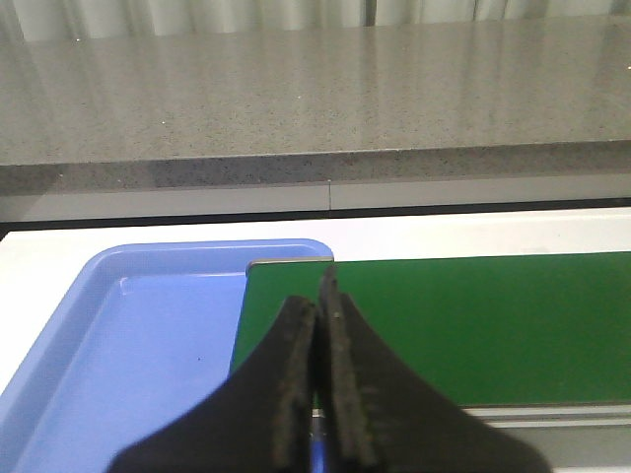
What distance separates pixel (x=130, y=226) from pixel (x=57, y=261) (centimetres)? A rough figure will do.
9 centimetres
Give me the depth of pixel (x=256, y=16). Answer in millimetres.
1049 millimetres
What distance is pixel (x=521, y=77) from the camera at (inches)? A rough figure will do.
29 inches
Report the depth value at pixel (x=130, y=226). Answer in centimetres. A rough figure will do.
61 centimetres
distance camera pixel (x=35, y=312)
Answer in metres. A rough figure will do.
0.49 metres
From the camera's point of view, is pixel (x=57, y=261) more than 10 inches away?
yes
